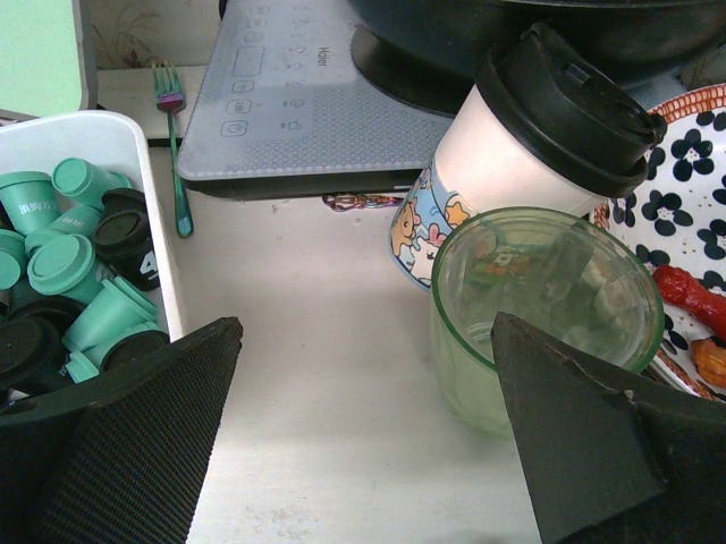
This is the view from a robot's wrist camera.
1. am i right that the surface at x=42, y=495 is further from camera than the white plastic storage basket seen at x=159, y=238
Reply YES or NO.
NO
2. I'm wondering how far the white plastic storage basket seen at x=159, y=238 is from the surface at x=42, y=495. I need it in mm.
167
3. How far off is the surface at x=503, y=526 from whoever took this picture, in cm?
19.5
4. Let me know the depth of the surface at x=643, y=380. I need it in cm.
9.0
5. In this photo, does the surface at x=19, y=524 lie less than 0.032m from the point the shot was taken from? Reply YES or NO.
NO
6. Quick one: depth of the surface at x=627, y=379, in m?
0.090
